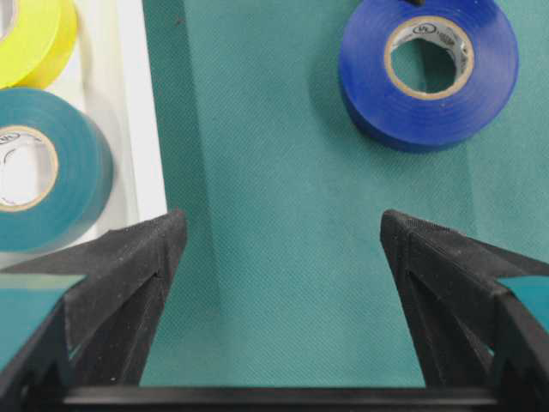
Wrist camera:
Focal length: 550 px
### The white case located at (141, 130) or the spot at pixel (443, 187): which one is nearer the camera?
The white case located at (141, 130).

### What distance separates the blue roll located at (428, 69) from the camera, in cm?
24.7 cm.

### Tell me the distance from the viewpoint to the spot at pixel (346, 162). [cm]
24.3 cm.

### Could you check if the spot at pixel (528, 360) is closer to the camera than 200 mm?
Yep.

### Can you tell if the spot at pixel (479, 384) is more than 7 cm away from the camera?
Yep.

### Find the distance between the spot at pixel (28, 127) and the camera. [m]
0.231 m.

